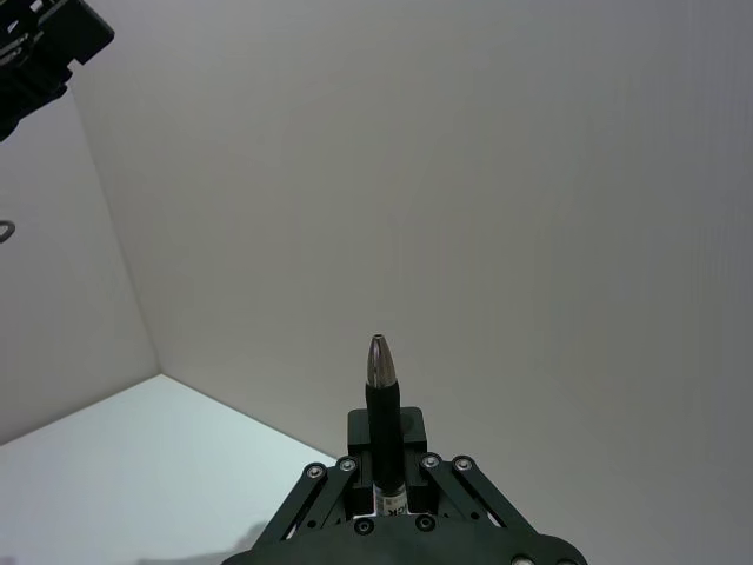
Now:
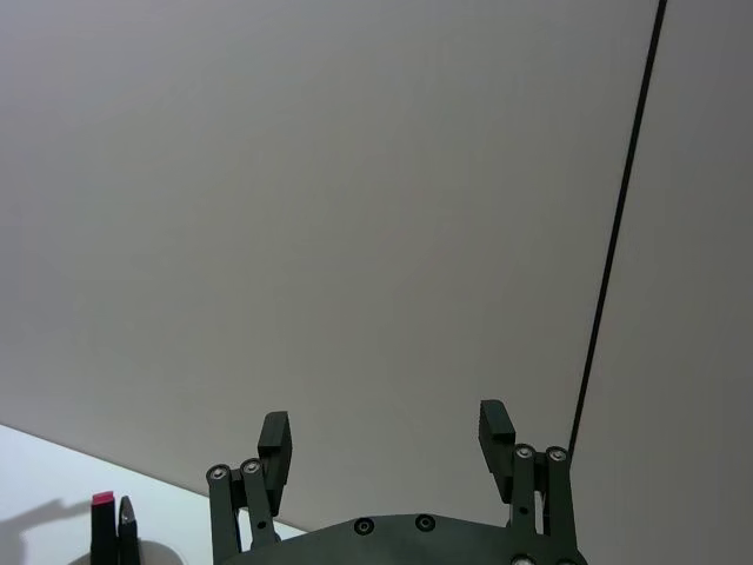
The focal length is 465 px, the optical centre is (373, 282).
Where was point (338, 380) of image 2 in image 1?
[684, 390]
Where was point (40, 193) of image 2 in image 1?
[269, 185]
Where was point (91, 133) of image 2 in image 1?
[311, 100]
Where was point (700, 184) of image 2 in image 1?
out of view
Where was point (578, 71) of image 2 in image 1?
out of view
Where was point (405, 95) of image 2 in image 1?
out of view
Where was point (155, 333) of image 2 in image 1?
[398, 329]
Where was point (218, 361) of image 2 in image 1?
[480, 362]
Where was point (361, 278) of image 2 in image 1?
[740, 217]
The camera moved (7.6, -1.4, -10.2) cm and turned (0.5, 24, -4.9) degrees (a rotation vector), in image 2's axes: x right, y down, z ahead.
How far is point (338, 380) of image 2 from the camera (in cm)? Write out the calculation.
In image 1: (684, 390)
Lens distortion: small
Corrected for the turn = (684, 390) rotated by (-0.5, -24, 4.9) degrees = (445, 392)
Parallax in x = 445 - 338 = 107 px
Pixels from centre = 445 - 373 = 72 px
Depth = (focal length * move right - pixels from centre * move ahead) / parallax = (465 * 7.6 - 72 * (-10.2)) / 107 = (3534 - (-734.4)) / 107 = 4268.4 / 107 = 39.9 cm
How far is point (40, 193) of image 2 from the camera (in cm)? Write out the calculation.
In image 1: (269, 185)
Lens distortion: small
Corrected for the turn = (269, 185) rotated by (-0.5, -24, 4.9) degrees = (40, 150)
Parallax in y = 150 - 193 = -43 px
Pixels from centre = 150 - 282 = -132 px
Depth = (focal length * move down - pixels from centre * move ahead) / parallax = (465 * (-1.4) - (-132) * (-10.2)) / (-43) = (-651 - 1346.4) / (-43) = -1997.4 / (-43) = 46.5 cm
